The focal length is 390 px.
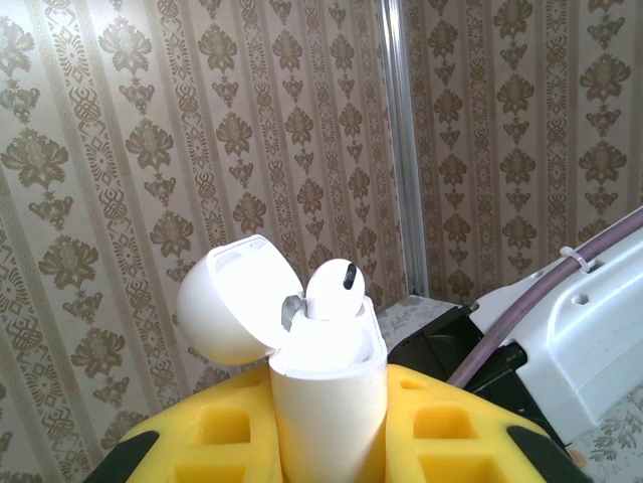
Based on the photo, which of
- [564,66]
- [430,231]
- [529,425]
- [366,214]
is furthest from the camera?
[430,231]

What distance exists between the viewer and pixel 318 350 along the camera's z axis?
2.72 inches

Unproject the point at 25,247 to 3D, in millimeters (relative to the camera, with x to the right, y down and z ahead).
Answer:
(-377, 6, 487)

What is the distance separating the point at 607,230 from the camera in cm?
19.0

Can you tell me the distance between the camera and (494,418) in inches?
2.50

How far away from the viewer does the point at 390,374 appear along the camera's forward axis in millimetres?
79

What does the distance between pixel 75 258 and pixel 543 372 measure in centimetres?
56.1

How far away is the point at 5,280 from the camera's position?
47.7 cm

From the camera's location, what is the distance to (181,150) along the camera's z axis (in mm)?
607

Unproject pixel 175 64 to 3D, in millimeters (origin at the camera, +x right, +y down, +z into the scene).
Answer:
(-227, -268, 589)

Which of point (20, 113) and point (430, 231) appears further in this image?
point (430, 231)

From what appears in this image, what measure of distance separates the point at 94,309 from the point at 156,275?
0.094 meters

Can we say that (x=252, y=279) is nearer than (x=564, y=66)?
Yes

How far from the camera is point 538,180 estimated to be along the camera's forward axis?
0.742 m

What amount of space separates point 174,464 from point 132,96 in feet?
2.000

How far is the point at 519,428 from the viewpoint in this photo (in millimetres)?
61

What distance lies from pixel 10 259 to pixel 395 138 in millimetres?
761
